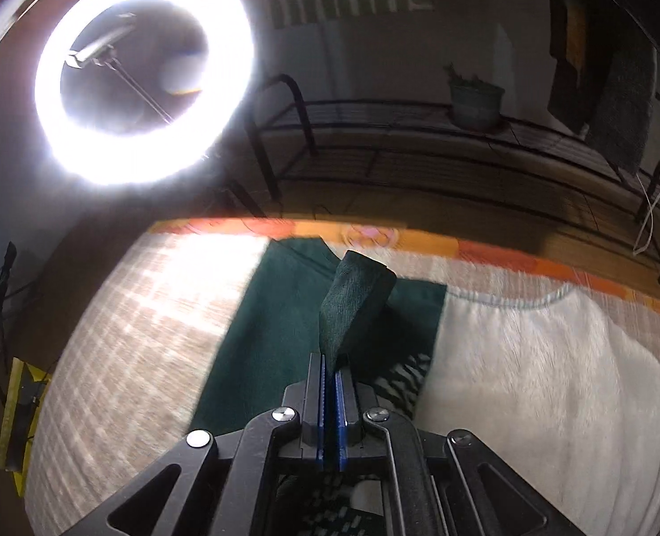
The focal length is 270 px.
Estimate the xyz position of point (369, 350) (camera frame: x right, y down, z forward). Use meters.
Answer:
(0.026, 0.054, 0.174)

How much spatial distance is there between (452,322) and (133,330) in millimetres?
344

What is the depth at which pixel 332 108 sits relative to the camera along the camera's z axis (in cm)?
86.6

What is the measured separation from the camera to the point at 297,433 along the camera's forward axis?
6.9 centimetres

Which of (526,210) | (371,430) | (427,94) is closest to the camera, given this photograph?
(371,430)

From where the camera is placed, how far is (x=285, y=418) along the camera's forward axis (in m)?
0.07

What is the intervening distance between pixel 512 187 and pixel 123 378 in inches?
42.54

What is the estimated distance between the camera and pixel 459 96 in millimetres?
545

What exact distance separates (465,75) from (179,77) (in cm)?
67.4

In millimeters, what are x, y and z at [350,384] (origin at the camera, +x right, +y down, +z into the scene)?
(7, 41, 91)

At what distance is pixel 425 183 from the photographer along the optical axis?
32.71 inches

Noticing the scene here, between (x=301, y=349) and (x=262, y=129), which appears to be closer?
(x=301, y=349)

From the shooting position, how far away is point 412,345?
0.565 feet

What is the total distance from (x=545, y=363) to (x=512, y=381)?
34 mm

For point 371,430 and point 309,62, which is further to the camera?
point 309,62

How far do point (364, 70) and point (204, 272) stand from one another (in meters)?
1.01

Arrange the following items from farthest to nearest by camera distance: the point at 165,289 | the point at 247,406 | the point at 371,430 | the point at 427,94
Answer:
the point at 427,94
the point at 165,289
the point at 247,406
the point at 371,430

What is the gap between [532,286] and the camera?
0.18 metres

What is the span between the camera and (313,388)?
0.293ft

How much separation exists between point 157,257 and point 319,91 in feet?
3.31

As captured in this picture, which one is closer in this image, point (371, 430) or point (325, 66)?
point (371, 430)

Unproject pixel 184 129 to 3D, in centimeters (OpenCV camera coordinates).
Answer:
(-15.0, -14.9, 23.5)

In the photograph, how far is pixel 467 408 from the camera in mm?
140
